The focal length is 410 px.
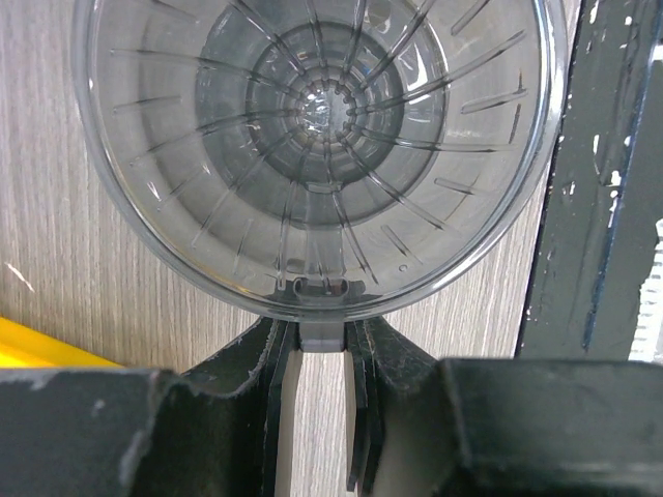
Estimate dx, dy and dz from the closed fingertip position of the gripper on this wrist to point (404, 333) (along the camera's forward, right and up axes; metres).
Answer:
(0.171, 0.060, -0.047)

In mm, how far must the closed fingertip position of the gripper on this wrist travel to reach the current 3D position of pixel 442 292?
192

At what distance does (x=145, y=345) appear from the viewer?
0.962ft

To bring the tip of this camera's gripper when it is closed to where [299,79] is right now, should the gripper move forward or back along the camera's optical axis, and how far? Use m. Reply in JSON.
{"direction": "forward", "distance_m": 0.021}

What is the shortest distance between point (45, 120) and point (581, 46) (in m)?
0.38

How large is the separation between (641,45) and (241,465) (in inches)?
15.30

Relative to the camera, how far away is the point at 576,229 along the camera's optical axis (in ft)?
1.06

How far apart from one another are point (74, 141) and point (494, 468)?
0.30m

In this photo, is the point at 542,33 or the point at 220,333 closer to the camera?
the point at 542,33

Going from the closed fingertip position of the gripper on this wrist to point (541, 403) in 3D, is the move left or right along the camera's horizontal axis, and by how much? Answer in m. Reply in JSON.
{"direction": "right", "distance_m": 0.020}

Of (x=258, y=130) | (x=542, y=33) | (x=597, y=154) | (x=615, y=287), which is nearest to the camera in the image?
(x=542, y=33)

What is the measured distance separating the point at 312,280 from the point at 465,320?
0.791 feet

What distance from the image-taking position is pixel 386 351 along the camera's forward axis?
88mm

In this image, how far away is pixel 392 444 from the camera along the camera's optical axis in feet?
0.21

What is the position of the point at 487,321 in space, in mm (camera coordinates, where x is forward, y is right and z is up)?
(329, 126, -57)

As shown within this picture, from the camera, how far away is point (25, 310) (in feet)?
0.91

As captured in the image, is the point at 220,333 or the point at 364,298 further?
the point at 220,333

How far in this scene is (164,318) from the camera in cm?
29.1

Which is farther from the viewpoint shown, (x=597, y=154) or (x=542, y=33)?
(x=597, y=154)

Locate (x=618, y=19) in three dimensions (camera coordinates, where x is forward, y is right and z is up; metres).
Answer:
(0.295, 0.210, 0.170)

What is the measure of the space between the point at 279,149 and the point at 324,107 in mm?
27

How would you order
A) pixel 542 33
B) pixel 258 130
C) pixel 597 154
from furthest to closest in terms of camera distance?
pixel 597 154
pixel 258 130
pixel 542 33

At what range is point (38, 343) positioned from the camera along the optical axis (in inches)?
10.31

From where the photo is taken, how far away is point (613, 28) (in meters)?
0.30

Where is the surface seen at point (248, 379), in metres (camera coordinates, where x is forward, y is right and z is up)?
(0.070, -0.015, -0.022)

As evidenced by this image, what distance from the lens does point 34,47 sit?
0.25 m

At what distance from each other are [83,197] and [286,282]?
0.720 ft
